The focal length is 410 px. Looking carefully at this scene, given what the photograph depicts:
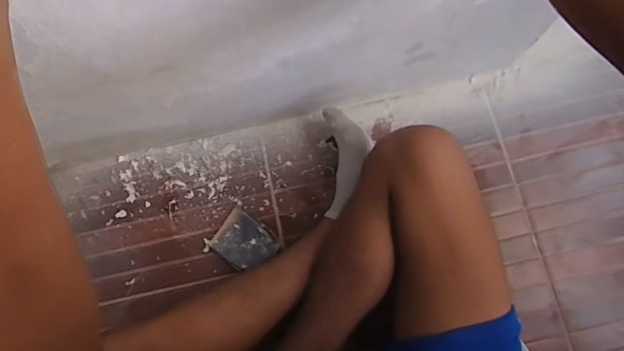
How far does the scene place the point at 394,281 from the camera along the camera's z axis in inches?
21.23

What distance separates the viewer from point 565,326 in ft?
2.075

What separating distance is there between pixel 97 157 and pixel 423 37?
0.546 metres

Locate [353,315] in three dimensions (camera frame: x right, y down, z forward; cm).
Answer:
(5.7, 19.5, 56.4)

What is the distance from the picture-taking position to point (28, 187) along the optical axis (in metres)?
0.243

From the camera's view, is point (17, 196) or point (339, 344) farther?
point (339, 344)

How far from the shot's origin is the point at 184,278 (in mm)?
664

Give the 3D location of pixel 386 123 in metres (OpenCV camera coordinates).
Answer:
(0.129, -0.090, 0.704)

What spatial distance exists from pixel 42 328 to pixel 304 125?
0.512m

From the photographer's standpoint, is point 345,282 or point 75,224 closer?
point 345,282

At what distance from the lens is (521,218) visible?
0.667 m

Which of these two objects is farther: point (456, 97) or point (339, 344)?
point (456, 97)

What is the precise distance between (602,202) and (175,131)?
2.274ft

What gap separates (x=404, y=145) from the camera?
0.500 metres

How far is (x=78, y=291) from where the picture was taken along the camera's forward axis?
0.922 feet

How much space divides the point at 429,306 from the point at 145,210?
479mm

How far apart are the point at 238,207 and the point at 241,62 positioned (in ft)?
0.905

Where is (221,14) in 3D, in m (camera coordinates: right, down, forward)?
(-0.087, -0.154, 0.386)

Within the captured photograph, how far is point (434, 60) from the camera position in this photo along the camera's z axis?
23.49 inches

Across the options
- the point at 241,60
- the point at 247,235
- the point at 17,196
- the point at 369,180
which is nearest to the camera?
the point at 17,196

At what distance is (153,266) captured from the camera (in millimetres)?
669

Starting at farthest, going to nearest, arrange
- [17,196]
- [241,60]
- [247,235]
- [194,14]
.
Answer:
[247,235] > [241,60] > [194,14] > [17,196]
